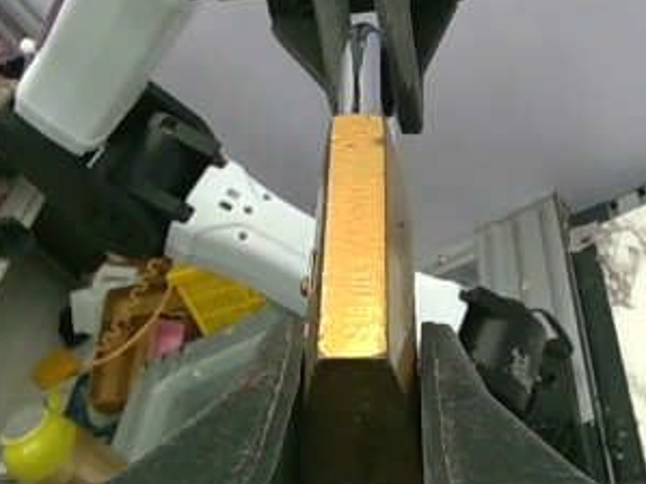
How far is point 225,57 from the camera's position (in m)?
0.773

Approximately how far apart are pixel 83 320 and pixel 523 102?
6.473 feet

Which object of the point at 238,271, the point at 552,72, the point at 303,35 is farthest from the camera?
the point at 552,72

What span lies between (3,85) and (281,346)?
2506 mm

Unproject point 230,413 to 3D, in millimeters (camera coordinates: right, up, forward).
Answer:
(-11, -20, 101)

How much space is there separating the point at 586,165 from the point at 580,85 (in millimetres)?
92

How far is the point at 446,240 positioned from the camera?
2.925 ft

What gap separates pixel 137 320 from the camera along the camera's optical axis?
2326 mm

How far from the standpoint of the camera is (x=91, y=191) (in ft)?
1.712

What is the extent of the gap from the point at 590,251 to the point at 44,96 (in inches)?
19.31

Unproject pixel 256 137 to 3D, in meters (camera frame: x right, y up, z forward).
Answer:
(-0.063, 0.101, 0.826)

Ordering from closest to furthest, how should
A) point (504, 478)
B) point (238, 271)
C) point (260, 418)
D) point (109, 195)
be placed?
point (504, 478), point (260, 418), point (109, 195), point (238, 271)

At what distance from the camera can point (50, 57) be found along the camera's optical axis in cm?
46.9

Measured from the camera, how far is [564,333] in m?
0.672

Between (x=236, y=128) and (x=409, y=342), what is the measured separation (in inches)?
28.55

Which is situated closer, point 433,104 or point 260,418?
point 260,418

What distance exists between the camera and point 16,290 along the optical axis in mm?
2943

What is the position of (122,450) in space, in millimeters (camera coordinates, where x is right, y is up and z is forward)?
(-229, -240, 1010)

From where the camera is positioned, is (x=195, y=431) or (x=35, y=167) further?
(x=35, y=167)

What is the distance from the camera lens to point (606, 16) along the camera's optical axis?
0.706m

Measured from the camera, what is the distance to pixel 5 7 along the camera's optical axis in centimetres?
73.6

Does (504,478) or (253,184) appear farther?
(253,184)

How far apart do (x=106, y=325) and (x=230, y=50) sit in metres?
1.760
